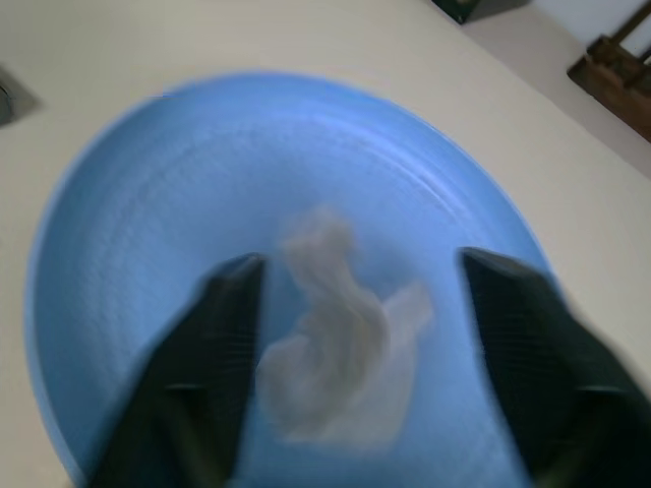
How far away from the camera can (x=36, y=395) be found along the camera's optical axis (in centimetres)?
10.9

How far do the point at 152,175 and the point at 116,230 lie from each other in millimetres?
27

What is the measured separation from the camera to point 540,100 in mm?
385

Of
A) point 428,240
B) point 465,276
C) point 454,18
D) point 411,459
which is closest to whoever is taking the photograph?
point 465,276

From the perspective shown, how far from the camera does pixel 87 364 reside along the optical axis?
0.114 meters

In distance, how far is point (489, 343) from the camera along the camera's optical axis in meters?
0.086

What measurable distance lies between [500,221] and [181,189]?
15.6 cm

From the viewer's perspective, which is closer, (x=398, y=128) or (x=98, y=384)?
(x=98, y=384)

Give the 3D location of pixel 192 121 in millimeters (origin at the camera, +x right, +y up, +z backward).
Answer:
(-53, 51, -168)

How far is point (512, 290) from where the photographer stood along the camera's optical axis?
0.256 ft

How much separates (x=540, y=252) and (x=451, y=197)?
0.052m

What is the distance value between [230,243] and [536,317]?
118mm

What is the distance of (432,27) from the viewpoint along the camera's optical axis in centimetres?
38.3

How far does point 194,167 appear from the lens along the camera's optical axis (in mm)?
170

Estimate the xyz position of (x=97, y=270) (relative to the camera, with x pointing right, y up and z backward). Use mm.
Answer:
(-73, -9, -132)

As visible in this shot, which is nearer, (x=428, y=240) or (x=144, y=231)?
(x=144, y=231)

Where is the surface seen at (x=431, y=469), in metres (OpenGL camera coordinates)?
(0.039, -0.079, -0.139)

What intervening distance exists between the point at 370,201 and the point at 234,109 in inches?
3.09

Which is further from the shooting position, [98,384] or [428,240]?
[428,240]

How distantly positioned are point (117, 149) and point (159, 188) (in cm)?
2.0

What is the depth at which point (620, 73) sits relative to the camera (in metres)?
0.457

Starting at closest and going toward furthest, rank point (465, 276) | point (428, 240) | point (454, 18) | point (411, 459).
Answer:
point (465, 276) < point (411, 459) < point (428, 240) < point (454, 18)

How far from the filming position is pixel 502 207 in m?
0.208
